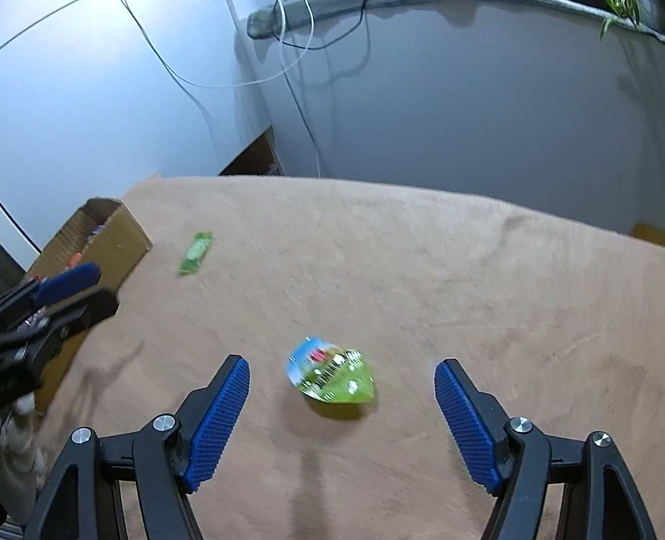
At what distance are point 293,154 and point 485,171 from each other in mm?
507

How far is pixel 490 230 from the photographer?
21.9 cm

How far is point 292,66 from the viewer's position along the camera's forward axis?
1.958 feet

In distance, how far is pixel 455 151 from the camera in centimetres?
59.6

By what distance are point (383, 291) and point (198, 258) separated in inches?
6.88

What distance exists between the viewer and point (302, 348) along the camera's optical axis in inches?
6.94

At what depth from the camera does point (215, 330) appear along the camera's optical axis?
21.9 cm

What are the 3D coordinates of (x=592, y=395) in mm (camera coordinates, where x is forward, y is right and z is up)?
(124, 155, -74)

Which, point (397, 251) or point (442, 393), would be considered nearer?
point (442, 393)

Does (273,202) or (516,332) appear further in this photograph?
(273,202)

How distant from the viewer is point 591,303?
0.159 meters

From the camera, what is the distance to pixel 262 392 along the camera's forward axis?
0.181 m

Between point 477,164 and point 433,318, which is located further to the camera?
point 477,164

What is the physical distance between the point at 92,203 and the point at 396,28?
0.593 metres

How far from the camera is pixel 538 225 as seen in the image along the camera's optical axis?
0.691ft

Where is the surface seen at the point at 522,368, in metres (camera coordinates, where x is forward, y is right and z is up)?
(0.151, 0.112, -0.057)

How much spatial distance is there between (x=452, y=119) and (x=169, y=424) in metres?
0.658

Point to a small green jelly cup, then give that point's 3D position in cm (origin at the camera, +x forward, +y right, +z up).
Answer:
(332, 373), at (16.2, 0.0, -5.6)
